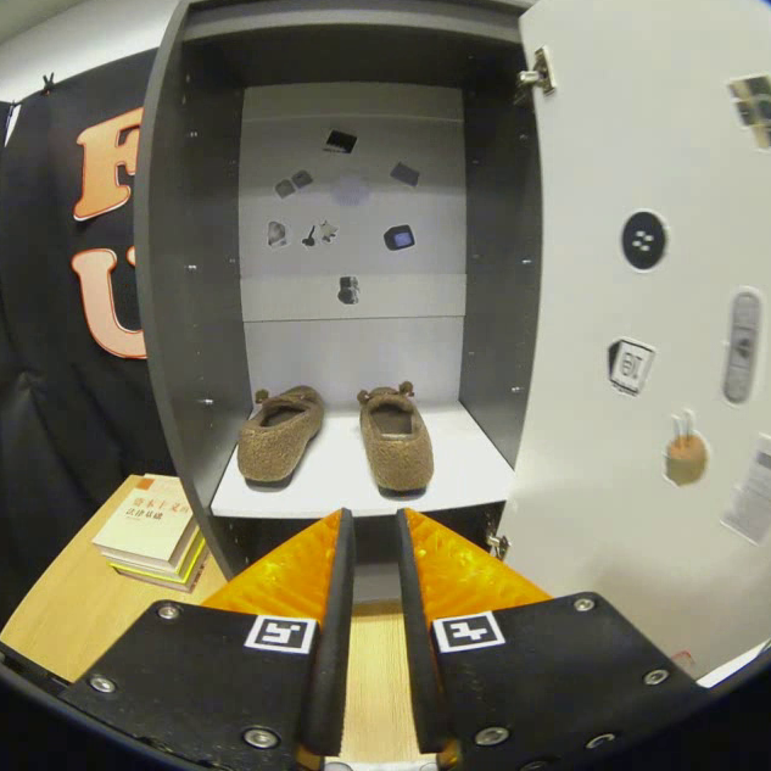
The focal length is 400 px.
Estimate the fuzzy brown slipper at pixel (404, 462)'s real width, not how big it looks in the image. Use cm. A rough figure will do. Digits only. 7
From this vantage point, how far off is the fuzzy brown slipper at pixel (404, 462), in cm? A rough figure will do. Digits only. 38
